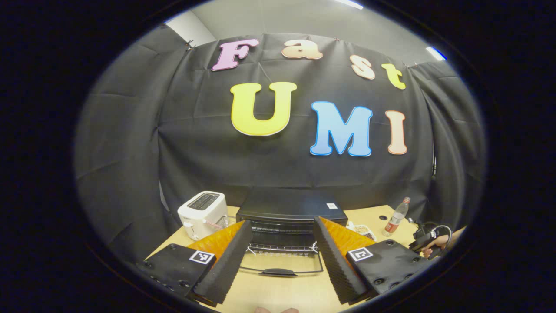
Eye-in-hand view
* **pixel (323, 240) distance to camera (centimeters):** 9.9
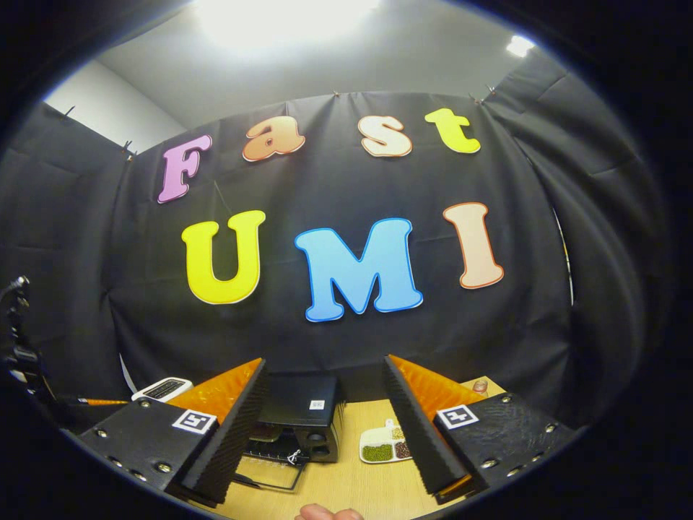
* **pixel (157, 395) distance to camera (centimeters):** 35.6
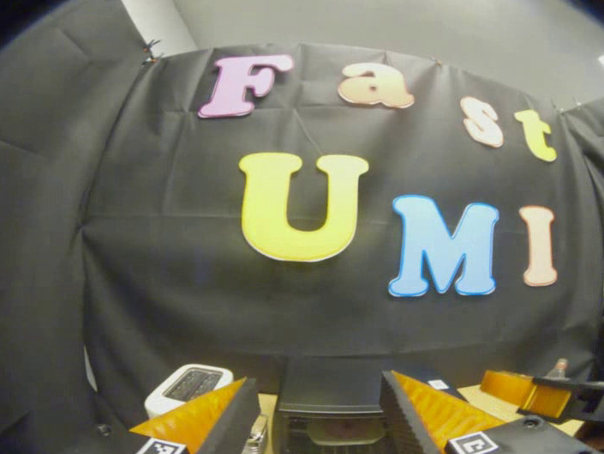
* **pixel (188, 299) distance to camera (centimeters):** 66.9
